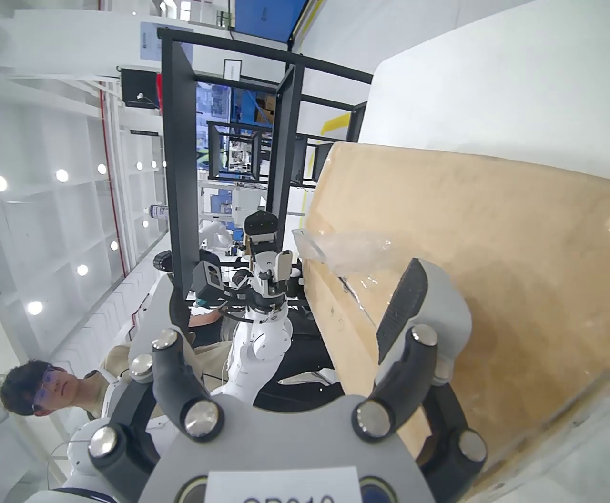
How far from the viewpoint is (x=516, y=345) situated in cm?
9.3

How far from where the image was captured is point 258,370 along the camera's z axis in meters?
0.448

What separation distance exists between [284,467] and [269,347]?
0.404 metres

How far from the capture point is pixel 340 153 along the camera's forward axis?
0.879 ft

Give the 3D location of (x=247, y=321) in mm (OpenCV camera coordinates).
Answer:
(-90, 133, 409)

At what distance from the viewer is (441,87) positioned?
0.332 m

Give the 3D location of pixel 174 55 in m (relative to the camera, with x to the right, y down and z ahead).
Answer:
(-0.300, -0.469, 0.529)

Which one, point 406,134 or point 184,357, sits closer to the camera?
point 184,357

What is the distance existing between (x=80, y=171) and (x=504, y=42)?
5.388 metres

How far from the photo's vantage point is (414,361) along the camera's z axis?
0.068 metres

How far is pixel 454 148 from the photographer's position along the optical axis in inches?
12.16

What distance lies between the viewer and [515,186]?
0.098 metres

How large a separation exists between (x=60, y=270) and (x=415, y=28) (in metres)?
5.003

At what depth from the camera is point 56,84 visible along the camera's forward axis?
2959mm

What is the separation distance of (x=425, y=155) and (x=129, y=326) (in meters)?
4.897

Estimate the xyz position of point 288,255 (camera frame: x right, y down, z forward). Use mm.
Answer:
(-13, 12, 301)

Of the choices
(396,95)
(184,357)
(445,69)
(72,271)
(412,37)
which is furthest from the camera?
(72,271)

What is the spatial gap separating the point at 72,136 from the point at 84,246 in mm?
1813

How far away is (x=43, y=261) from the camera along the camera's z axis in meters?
3.035

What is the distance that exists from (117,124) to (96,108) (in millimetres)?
386

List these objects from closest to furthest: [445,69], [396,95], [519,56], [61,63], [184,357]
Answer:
[184,357] < [519,56] < [445,69] < [396,95] < [61,63]

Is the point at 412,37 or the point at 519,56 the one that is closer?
the point at 519,56

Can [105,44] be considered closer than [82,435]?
No
